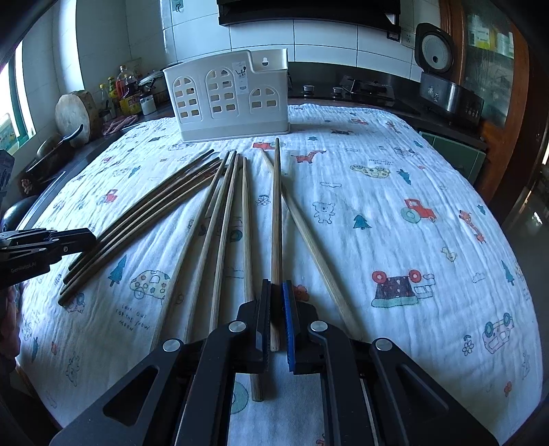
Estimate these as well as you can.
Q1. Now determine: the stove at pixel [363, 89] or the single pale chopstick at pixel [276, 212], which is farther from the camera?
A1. The stove.

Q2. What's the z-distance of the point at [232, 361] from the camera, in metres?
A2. 0.06 m.

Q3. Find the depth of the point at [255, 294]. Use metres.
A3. 0.13 m.

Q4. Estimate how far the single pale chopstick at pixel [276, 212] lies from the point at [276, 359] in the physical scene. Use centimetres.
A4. 11 cm.

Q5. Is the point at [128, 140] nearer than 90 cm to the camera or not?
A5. Yep.

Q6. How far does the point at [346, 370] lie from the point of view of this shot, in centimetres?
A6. 5 cm.

